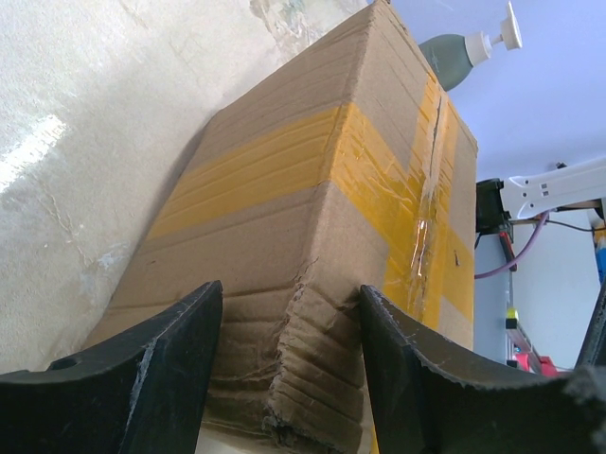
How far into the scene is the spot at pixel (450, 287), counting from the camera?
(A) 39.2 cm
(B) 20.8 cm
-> (B) 20.8 cm
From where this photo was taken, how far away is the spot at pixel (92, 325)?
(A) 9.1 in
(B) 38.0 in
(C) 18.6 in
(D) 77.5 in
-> (A) 9.1 in
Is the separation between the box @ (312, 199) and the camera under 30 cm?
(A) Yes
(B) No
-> (A) Yes
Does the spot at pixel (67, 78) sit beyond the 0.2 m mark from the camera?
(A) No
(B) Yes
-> (B) Yes
